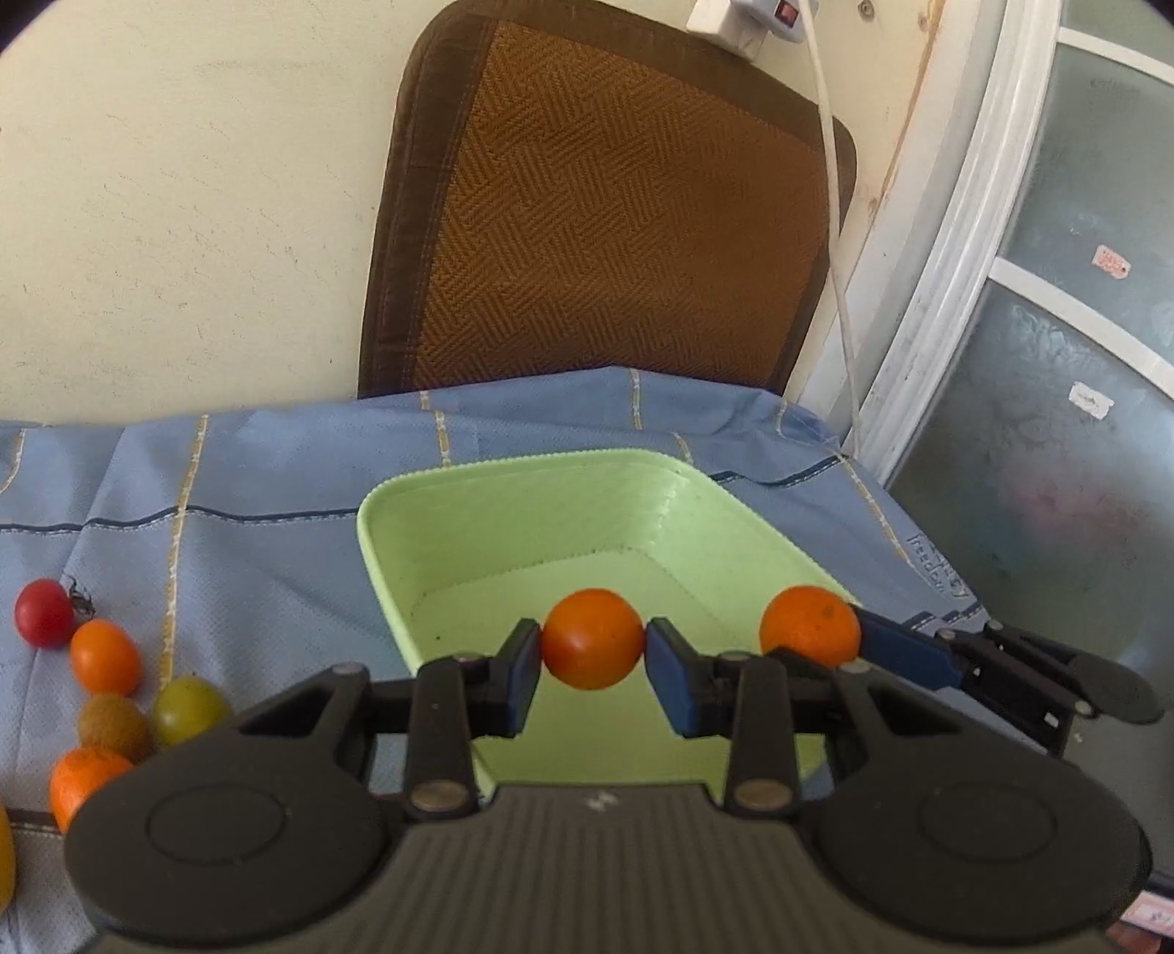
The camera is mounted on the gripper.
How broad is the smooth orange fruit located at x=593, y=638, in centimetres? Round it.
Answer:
3 centimetres, roughly.
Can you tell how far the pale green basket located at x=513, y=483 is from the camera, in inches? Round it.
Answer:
I'd estimate 10 inches.
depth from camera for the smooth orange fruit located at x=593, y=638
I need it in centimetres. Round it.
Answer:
14 centimetres.
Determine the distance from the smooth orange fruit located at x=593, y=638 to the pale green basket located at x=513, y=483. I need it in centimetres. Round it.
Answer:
It's about 12 centimetres.
